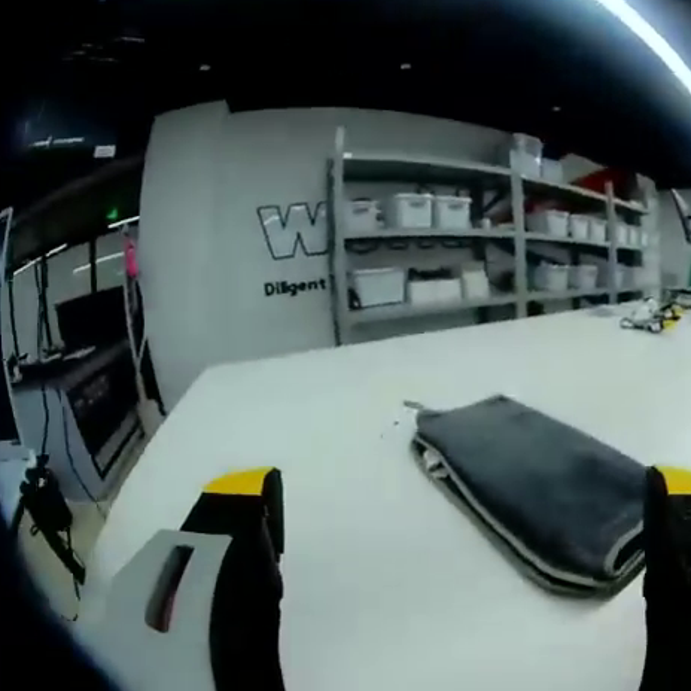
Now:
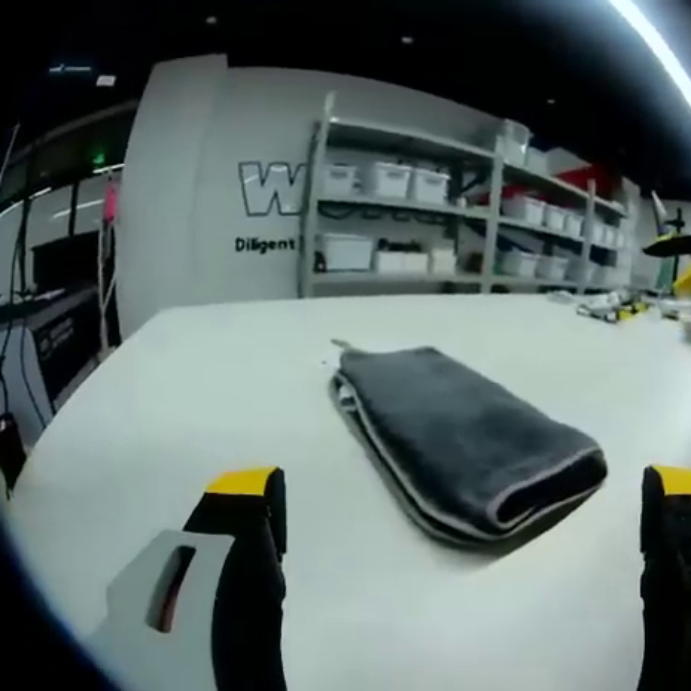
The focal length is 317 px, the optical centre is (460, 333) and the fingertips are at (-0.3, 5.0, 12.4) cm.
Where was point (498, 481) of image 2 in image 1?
[608, 534]
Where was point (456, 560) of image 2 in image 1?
[575, 610]
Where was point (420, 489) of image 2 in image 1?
[536, 552]
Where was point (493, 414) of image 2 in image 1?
[583, 463]
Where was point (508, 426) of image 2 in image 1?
[601, 475]
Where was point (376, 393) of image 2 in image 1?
[464, 457]
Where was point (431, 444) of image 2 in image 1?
[534, 504]
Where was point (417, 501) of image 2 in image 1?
[535, 563]
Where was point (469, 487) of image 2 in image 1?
[583, 544]
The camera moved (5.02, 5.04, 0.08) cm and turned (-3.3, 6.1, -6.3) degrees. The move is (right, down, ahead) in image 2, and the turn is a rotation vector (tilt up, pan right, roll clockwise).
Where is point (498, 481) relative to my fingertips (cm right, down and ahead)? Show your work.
In image 1: (608, 534)
Lens distortion: too large to triangulate
Depth ≈ 21.3 cm
Right of the camera ≈ 2.8 cm
Down from the camera ≈ 10.8 cm
From the fingertips = (right, down, depth) - fingertips = (2.8, 10.8, 21.3) - (-0.3, 5.0, 12.4) = (3.1, 5.8, 8.9) cm
Between the fingers? no
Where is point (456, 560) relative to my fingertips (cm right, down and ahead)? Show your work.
In image 1: (575, 610)
Lens distortion: too large to triangulate
Depth ≈ 17.7 cm
Right of the camera ≈ -0.3 cm
Down from the camera ≈ 15.6 cm
From the fingertips = (right, down, depth) - fingertips = (-0.3, 15.6, 17.7) - (-0.3, 5.0, 12.4) = (0.0, 10.6, 5.3) cm
Between the fingers? no
